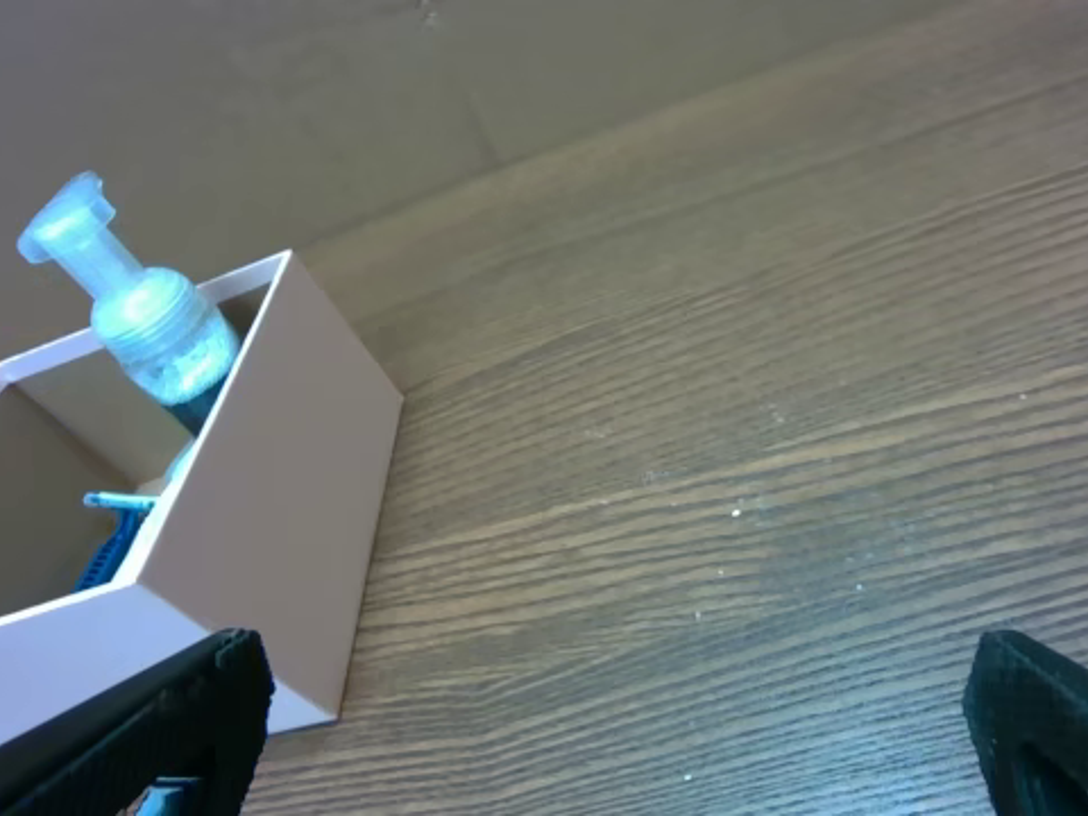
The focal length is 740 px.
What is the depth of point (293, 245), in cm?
63.2
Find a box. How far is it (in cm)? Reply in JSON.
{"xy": [12, 647], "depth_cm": 22.5}
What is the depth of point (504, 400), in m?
0.382
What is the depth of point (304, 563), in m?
0.286
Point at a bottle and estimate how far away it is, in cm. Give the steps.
Position in the image: (164, 329)
Endpoints: (100, 337), (173, 270)
Span in pixels = sqrt((173 - 100)^2 + (337 - 270)^2) = 99 px
Physical span: about 4.0 cm
Distance = focal length * physical span / span in pixels = 740 * 4.0 / 99 = 29.9 cm
